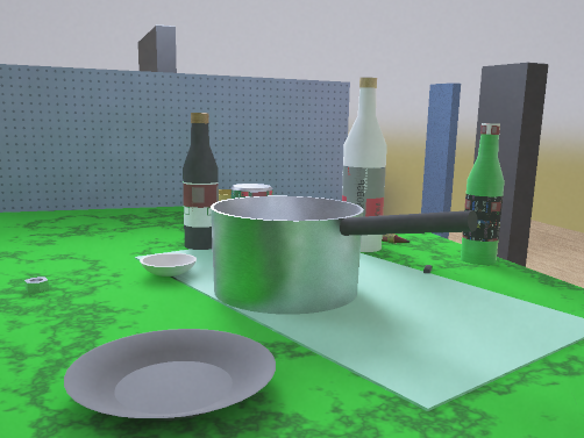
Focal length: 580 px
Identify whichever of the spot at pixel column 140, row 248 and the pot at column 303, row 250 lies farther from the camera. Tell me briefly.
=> the spot at pixel column 140, row 248
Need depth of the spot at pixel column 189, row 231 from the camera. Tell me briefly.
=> I'd estimate 39.7in.
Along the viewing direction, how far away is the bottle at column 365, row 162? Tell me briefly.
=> I'd estimate 39.1in.
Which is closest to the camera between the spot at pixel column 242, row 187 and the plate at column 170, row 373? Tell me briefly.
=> That would be the plate at column 170, row 373.
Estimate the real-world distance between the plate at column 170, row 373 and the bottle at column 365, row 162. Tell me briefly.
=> 22.6in or so.
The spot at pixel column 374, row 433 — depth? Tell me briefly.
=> Close to 17.3in.
